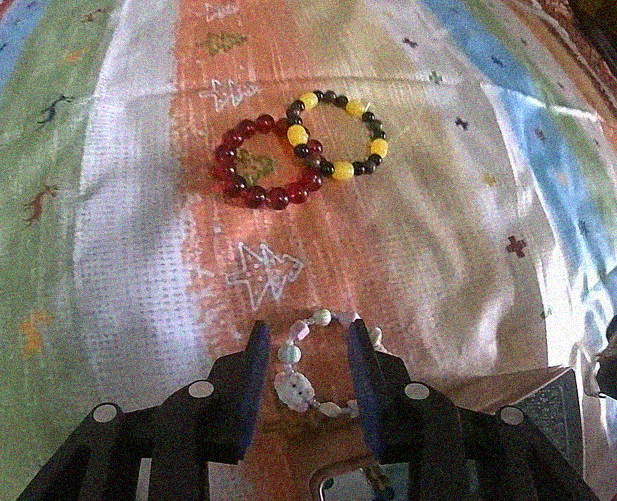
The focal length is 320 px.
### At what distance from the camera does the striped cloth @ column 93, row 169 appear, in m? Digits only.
0.169

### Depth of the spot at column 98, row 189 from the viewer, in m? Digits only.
0.166

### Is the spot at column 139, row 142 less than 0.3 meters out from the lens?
yes

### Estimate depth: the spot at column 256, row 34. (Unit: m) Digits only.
0.240

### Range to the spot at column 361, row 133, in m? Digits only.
0.223

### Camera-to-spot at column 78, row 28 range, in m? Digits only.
0.209

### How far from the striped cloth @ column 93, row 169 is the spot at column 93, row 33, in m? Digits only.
0.183

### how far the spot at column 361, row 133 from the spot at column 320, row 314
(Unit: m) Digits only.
0.135

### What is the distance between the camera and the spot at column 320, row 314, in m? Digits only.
0.171

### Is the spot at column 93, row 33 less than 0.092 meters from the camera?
no

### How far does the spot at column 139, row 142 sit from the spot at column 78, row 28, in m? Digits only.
0.206

